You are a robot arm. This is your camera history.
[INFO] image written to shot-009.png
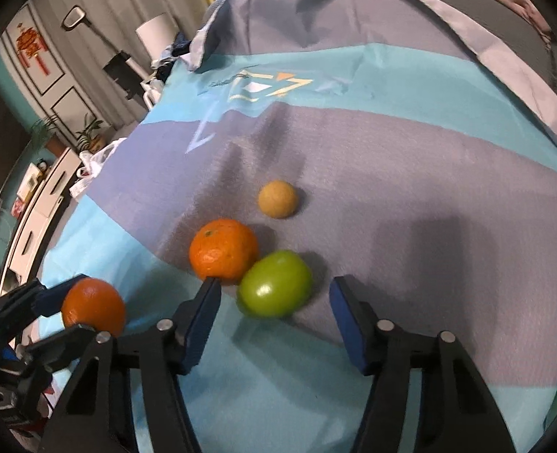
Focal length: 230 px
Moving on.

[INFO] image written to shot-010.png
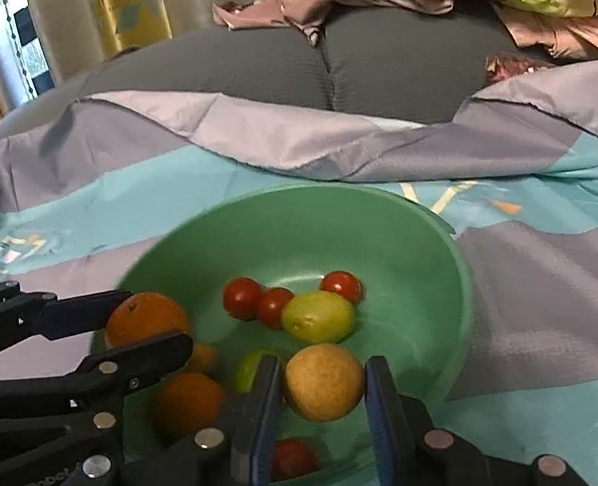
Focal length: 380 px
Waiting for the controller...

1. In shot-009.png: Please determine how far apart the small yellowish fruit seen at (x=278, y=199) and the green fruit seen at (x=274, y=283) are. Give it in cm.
5.8 cm
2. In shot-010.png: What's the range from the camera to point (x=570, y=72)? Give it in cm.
32.7 cm
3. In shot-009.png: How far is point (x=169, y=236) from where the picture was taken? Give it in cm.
14.0 cm
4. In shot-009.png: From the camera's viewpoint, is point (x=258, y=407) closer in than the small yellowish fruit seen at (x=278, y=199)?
yes
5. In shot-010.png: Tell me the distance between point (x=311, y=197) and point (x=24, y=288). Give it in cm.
35.4 cm
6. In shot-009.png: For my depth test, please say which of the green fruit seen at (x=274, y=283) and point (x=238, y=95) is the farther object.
point (x=238, y=95)
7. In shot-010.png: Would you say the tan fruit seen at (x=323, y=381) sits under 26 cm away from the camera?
yes
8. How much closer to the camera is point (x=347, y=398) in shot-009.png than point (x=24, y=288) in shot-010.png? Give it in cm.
26.5 cm
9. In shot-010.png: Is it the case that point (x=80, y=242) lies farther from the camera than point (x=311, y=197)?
yes
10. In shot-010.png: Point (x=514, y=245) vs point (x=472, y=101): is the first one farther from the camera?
no
